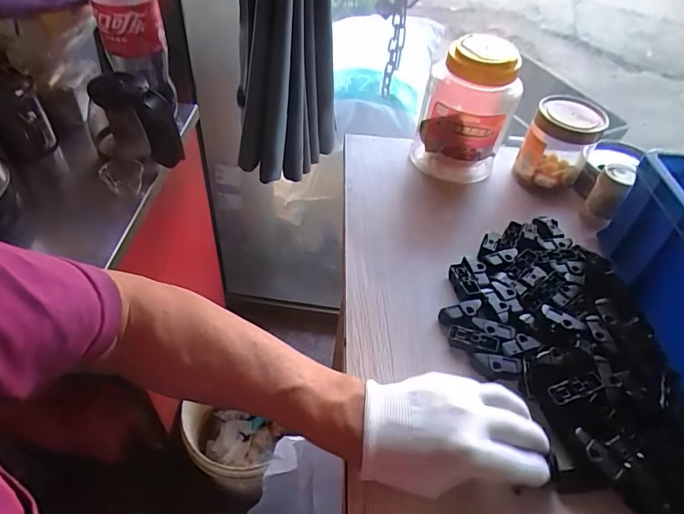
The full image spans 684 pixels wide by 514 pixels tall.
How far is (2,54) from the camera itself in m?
0.61

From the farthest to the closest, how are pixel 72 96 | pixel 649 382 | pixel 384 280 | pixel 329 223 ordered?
pixel 329 223 → pixel 72 96 → pixel 384 280 → pixel 649 382

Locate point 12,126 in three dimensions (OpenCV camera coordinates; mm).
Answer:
(-454, -179, 632)

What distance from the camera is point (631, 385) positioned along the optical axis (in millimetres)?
406

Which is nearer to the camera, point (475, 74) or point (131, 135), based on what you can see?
point (475, 74)

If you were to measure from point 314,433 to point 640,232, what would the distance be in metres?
0.41

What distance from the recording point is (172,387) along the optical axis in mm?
379

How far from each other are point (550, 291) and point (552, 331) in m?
0.06

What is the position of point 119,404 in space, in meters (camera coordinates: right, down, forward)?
(-0.461, 0.304, 0.949)

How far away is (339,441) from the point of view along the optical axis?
0.35 metres

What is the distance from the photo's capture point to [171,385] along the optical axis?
0.38m

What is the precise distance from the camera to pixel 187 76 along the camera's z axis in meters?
0.78

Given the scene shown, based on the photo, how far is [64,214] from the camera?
2.298 feet

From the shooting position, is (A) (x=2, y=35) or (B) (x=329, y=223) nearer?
(A) (x=2, y=35)

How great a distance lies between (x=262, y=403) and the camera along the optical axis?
1.176ft

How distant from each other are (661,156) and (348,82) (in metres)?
0.83

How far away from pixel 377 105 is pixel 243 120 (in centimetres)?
63.3

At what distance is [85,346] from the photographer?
1.090 feet

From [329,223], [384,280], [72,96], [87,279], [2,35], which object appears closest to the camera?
[87,279]

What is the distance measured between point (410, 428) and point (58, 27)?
646 mm

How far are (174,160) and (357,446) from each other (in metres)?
0.47

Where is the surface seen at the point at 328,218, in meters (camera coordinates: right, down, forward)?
(-0.039, -0.114, 1.350)

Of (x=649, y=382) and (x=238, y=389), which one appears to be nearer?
(x=238, y=389)
